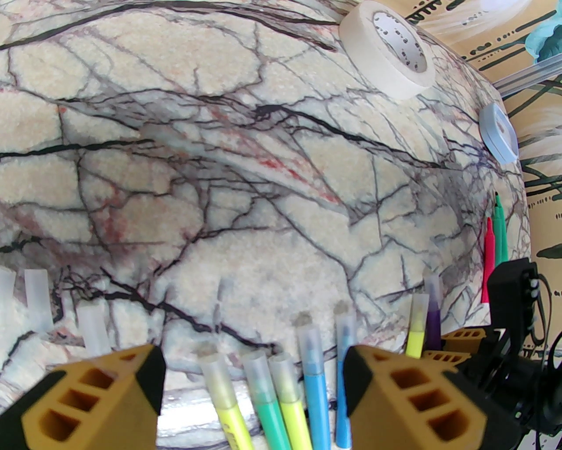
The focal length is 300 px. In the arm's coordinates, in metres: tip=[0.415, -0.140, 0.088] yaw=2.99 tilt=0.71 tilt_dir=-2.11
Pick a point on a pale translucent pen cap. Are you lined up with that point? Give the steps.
Pale translucent pen cap: pixel (213, 364)
Spot straight below the gripper: (199, 315)
Offset right in the image ≈ 0.007 m
Offset up in the image ≈ -0.030 m
Image right, in the arm's axes = (cos(yaw), sin(yaw)) = (cos(2.99), sin(2.99)) = (-0.989, 0.151)
Image up, in the arm's axes = (-sin(yaw), cos(yaw)) = (-0.151, -0.989)
Move = offset right × image right + offset up × image up = 0.007 × (-0.989, 0.151) + (-0.030) × (-0.151, -0.989) = (-0.002, 0.031) m
New position = tip + move = (0.415, -0.140) + (-0.002, 0.031) = (0.413, -0.109) m
Distance to move = √((-0.002)² + 0.031²) = 0.031 m
Lined up (within 0.02 m)? 0.031 ≥ 0.02, so no
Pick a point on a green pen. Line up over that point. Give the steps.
Green pen: pixel (260, 383)
Spot straight below the gripper: (199, 315)
Offset right in the image ≈ 0.035 m
Offset up in the image ≈ -0.046 m
Image right, in the arm's axes = (cos(yaw), sin(yaw)) = (cos(2.99), sin(2.99)) = (-0.989, 0.151)
Image up, in the arm's axes = (-sin(yaw), cos(yaw)) = (-0.151, -0.989)
Move = offset right × image right + offset up × image up = 0.035 × (-0.989, 0.151) + (-0.046) × (-0.151, -0.989) = (-0.028, 0.051) m
New position = tip + move = (0.415, -0.140) + (-0.028, 0.051) = (0.387, -0.089) m
Distance to move = √((-0.028)² + 0.051²) = 0.058 m
Lined up already (within 0.02 m)? 0.058 ≥ 0.02, so no
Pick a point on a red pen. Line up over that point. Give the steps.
Red pen: pixel (488, 239)
Spot straight below the gripper: (199, 315)
Offset right in the image ≈ 0.367 m
Offset up in the image ≈ 0.046 m
Image right, in the arm's axes = (cos(yaw), sin(yaw)) = (cos(2.99), sin(2.99)) = (-0.989, 0.151)
Image up, in the arm's axes = (-sin(yaw), cos(yaw)) = (-0.151, -0.989)
Move = offset right × image right + offset up × image up = 0.367 × (-0.989, 0.151) + 0.046 × (-0.151, -0.989) = (-0.370, 0.010) m
New position = tip + move = (0.415, -0.140) + (-0.370, 0.010) = (0.045, -0.130) m
Distance to move = √((-0.370)² + 0.010²) = 0.370 m
Lined up already (within 0.02 m)? 0.370 ≥ 0.02, so no
